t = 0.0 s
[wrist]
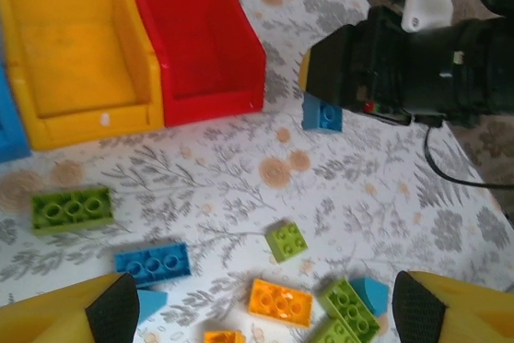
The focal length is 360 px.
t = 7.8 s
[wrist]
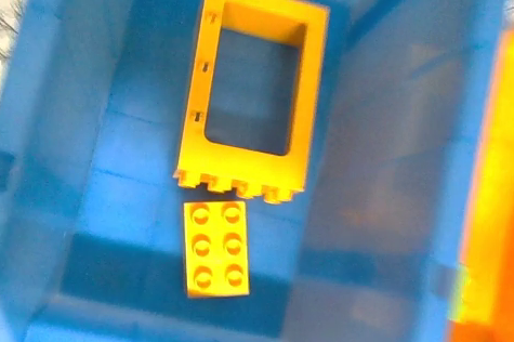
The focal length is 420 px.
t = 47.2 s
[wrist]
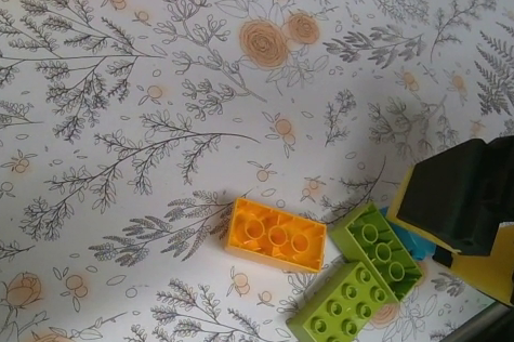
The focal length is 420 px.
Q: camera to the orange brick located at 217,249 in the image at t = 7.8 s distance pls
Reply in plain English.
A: 213 millimetres from the camera.
